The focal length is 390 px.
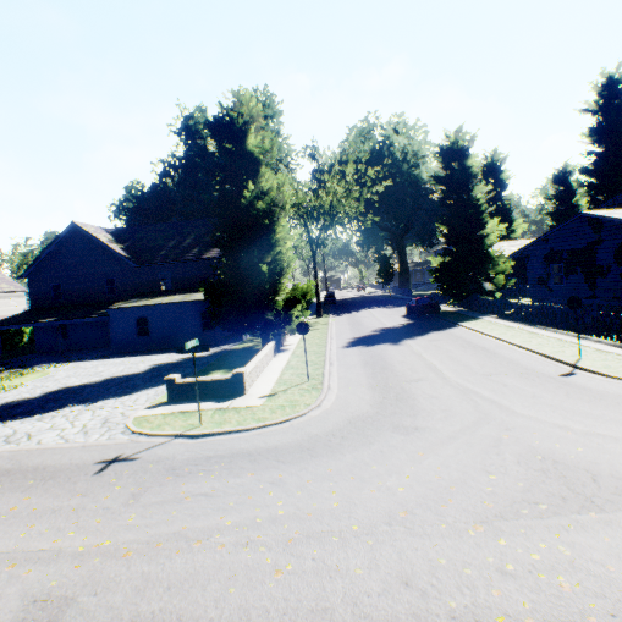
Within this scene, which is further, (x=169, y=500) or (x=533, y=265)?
(x=533, y=265)

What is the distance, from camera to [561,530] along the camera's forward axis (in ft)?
19.0

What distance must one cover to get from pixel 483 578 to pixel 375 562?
1.36 metres

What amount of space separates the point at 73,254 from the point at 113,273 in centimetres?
392

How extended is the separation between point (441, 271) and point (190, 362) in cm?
2244

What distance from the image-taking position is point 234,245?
2342 cm

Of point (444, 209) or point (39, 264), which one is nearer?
point (39, 264)

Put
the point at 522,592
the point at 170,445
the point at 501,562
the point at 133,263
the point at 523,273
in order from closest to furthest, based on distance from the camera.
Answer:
the point at 522,592
the point at 501,562
the point at 170,445
the point at 133,263
the point at 523,273

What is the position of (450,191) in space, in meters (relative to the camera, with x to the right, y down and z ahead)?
(12.07, -10.48, 33.39)

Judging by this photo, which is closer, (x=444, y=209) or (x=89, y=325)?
(x=89, y=325)

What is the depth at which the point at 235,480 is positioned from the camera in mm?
8219

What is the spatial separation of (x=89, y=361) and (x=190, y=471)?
22.2 meters

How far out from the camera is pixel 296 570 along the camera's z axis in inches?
219

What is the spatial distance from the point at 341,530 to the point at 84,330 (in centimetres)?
3578

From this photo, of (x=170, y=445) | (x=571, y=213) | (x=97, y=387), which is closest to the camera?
(x=170, y=445)

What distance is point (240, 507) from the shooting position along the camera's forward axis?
721 cm

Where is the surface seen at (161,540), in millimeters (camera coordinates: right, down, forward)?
(-2407, 3679, 6513)

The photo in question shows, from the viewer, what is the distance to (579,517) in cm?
603

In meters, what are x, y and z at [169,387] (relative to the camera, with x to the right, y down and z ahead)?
(-5.17, 2.75, 14.41)

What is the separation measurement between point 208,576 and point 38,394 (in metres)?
17.0

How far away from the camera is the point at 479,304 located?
105 feet

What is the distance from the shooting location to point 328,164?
66632mm

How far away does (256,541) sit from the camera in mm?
6233
